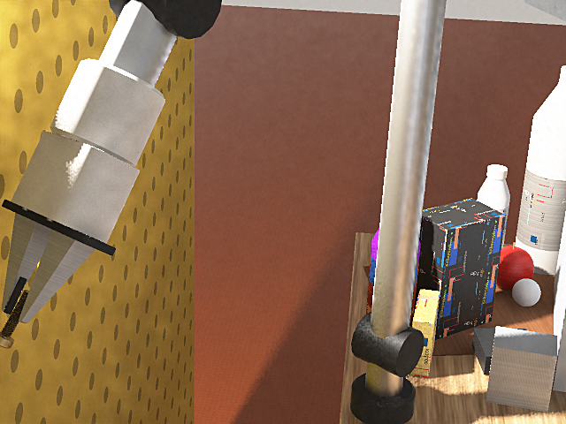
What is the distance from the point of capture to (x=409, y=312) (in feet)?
3.705

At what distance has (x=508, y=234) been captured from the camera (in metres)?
3.121

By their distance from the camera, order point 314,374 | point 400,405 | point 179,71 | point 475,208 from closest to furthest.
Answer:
point 400,405 < point 475,208 < point 179,71 < point 314,374

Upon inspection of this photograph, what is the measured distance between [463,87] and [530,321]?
3.275m

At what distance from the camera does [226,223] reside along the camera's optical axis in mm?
3118

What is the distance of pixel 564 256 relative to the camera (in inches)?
53.53

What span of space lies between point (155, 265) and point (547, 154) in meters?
0.586

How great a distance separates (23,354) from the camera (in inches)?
33.99

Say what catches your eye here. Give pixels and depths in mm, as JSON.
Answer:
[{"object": "ball", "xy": [526, 292], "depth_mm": 1418}]

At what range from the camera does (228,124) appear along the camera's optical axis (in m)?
3.968

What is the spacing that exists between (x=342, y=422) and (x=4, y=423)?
0.460m

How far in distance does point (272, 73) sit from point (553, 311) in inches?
131.29

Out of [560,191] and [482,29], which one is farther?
[482,29]

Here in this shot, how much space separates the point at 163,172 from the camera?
139.9cm

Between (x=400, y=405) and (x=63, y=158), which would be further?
(x=400, y=405)

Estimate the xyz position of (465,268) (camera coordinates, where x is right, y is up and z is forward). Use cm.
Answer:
(24.0, -7.5, 132.7)

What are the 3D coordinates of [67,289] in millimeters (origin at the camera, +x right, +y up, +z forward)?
(-209, -75, 980)

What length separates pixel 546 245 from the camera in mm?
1516
